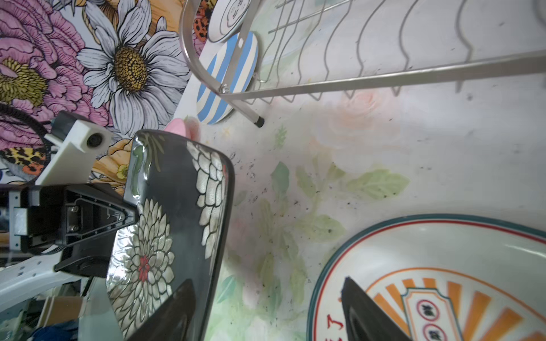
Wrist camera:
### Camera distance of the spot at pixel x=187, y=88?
roughly 55 centimetres

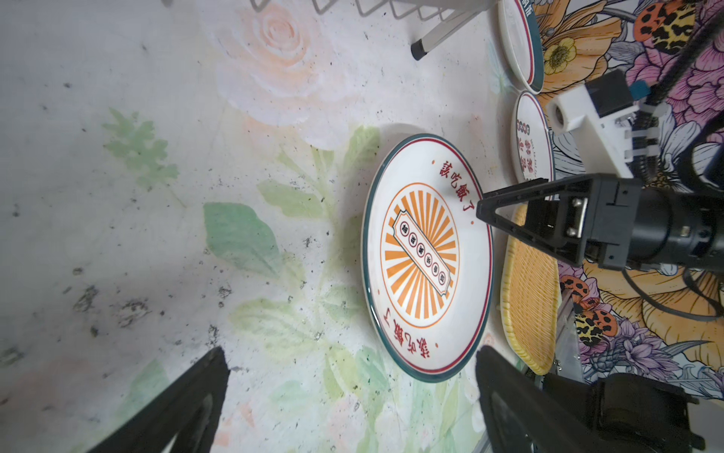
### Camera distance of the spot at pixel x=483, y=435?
roughly 29 centimetres

